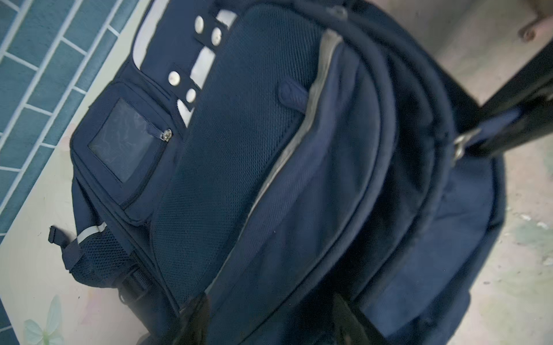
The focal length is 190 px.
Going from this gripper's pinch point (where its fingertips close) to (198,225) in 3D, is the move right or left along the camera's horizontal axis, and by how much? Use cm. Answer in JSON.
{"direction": "left", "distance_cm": 6.0}

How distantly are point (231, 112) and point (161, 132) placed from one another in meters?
0.121

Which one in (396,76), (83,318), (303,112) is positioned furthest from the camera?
(83,318)

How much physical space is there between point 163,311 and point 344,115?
25.4 cm

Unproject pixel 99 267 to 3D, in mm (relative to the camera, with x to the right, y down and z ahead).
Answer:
(-207, 91, 236)

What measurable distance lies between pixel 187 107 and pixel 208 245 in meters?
0.142

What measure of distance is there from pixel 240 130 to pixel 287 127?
0.143ft

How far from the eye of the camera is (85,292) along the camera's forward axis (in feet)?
1.020

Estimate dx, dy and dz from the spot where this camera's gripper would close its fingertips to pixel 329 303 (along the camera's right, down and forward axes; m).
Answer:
(0.032, 0.005, 0.005)

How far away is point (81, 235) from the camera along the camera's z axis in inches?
9.84

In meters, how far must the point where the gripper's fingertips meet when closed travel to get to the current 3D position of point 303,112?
0.090

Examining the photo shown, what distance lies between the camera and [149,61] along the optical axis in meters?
0.233

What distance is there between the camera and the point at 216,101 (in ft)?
0.523

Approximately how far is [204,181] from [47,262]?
0.408 meters

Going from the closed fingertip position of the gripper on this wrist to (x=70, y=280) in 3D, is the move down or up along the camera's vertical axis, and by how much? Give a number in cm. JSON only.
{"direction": "down", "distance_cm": 9.4}

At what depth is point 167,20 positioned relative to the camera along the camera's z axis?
22.7 centimetres

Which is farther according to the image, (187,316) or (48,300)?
(48,300)

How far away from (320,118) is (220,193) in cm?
9.6

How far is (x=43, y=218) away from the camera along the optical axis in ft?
1.197

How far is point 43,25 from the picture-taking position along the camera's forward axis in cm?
30.4

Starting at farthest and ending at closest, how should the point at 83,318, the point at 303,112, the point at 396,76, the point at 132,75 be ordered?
the point at 83,318, the point at 132,75, the point at 303,112, the point at 396,76

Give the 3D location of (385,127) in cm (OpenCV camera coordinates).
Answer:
(4.5, -2.1, 7.4)

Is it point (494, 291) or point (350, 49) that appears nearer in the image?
point (350, 49)

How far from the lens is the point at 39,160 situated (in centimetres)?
39.2

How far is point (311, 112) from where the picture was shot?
9.3 centimetres

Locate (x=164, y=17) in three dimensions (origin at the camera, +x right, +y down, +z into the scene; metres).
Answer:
(-0.124, -0.188, 0.229)
